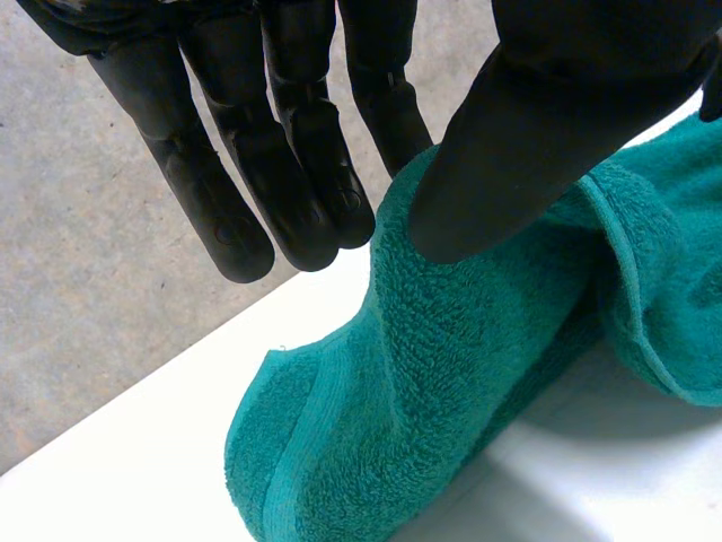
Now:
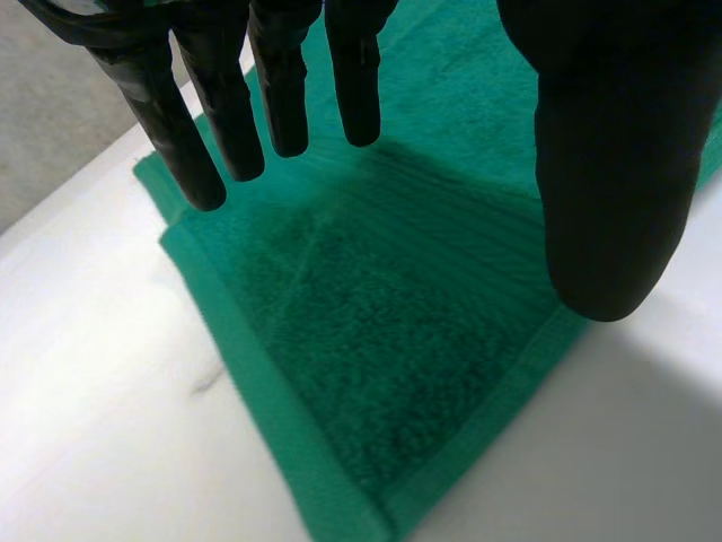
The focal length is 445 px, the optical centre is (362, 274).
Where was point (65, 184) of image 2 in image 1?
[75, 428]
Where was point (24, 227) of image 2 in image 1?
[20, 478]
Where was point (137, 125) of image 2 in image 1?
[155, 373]
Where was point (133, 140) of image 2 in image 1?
[146, 392]
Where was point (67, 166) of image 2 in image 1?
[83, 408]
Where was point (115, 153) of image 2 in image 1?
[127, 403]
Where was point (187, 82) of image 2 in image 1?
[209, 334]
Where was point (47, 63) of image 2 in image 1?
[89, 322]
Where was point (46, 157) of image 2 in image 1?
[66, 400]
